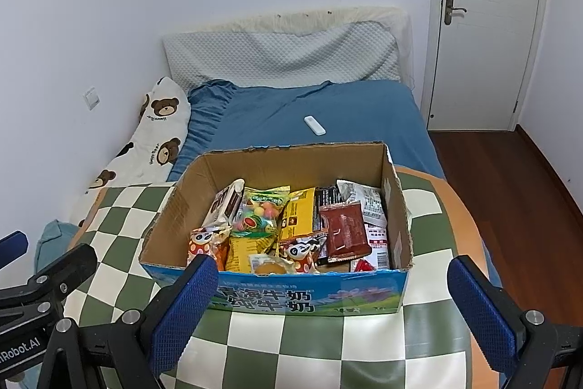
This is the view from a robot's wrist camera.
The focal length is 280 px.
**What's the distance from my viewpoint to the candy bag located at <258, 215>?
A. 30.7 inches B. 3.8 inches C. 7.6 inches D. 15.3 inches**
D

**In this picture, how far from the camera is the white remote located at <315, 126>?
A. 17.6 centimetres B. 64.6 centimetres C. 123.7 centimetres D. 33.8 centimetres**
C

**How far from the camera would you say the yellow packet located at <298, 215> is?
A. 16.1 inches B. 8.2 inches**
A

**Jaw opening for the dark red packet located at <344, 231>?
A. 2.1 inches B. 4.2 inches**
A

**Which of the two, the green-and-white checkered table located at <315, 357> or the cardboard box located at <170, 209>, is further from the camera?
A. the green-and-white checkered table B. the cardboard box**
B

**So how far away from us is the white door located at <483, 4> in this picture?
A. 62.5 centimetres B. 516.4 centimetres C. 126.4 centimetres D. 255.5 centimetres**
C

